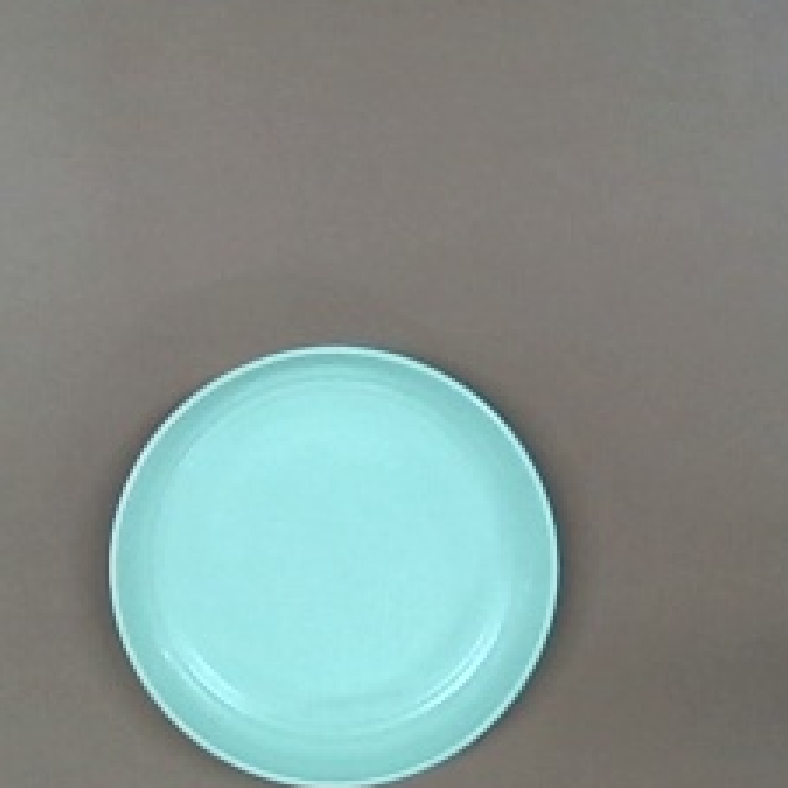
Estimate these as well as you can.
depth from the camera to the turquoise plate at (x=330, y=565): 623 mm
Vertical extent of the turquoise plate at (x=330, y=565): 17 mm
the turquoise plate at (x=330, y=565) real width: 198 mm
